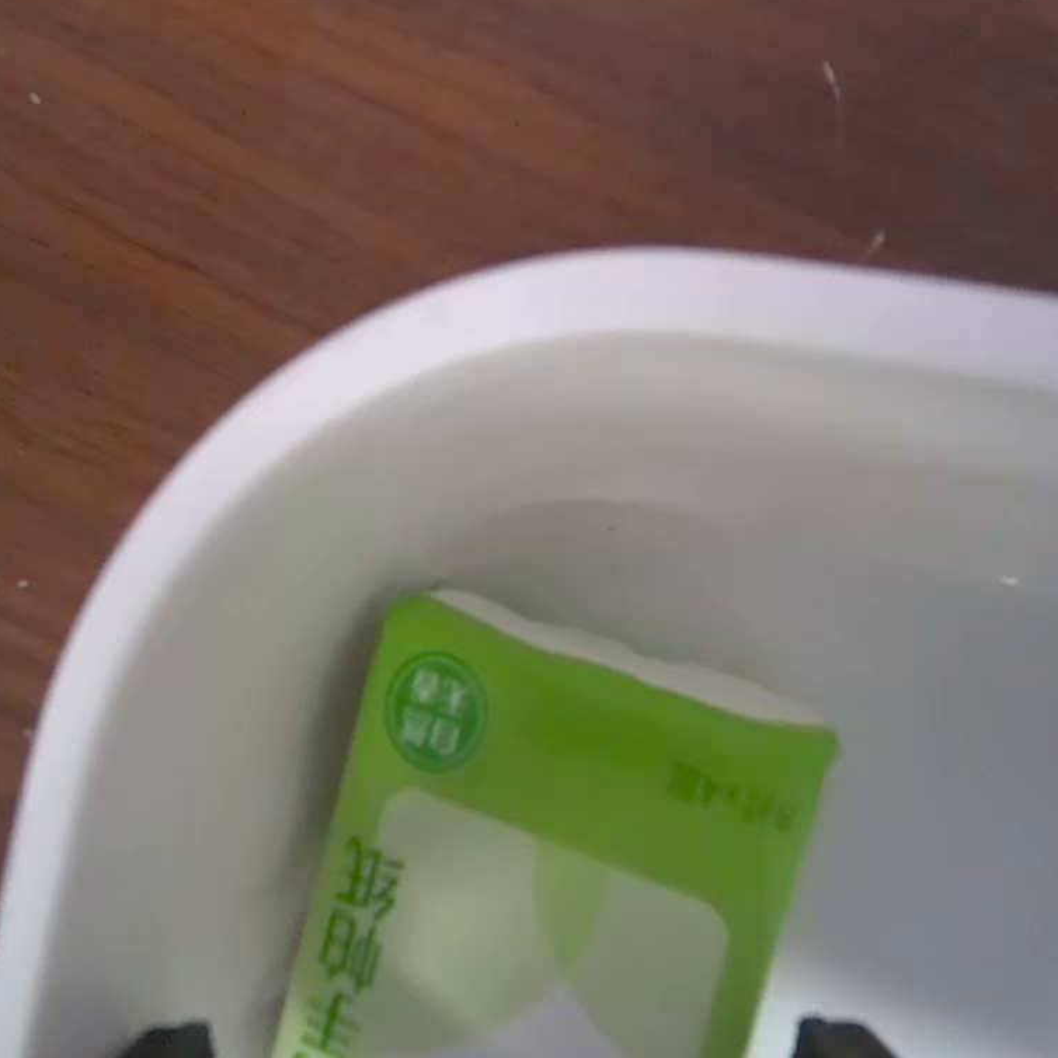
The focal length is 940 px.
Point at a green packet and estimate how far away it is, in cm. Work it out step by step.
Pixel: (574, 807)
Edges: (305, 933), (743, 1055)
Apparent size = sqrt((743 - 305)**2 + (1055 - 933)**2) = 455 px
Actual size ~ 4.8 cm
Depth = focal length * actual size / apparent size = 940 * 4.8 / 455 = 9.9 cm
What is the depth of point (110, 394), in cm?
15.4
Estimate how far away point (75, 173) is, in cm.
15.7
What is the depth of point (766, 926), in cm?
9.7
